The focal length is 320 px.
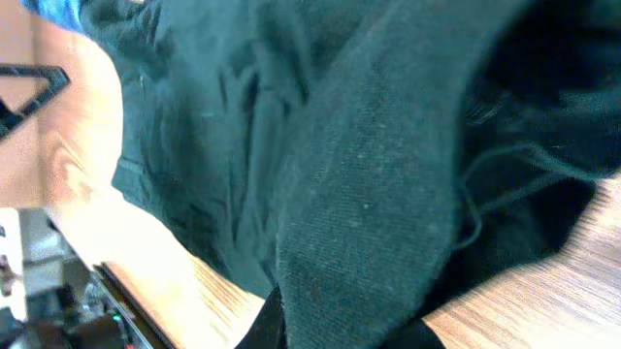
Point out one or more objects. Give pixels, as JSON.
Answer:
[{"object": "black shorts", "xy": [369, 195]}]

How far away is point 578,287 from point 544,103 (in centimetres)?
9.9

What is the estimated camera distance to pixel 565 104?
0.14 metres

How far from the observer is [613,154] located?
136 millimetres

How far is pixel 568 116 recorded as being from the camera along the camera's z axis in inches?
5.49

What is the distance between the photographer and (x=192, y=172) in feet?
1.00

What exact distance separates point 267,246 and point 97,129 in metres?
0.43

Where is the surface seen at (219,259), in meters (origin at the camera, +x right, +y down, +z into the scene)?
(-0.086, 0.084, 0.308)

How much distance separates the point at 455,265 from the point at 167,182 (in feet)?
0.94

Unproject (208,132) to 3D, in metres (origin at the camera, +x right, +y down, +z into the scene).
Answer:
(-0.089, -0.037, 0.282)

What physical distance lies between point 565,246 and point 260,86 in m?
0.21

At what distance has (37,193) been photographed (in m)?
0.80

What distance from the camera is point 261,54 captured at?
0.720 ft

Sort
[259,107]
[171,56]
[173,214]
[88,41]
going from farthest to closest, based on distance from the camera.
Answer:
[88,41], [173,214], [171,56], [259,107]

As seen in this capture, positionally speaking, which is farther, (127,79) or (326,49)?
(127,79)

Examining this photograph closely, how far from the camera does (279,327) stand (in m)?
0.06

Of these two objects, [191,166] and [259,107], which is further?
[191,166]

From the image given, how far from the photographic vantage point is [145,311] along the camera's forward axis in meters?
0.49
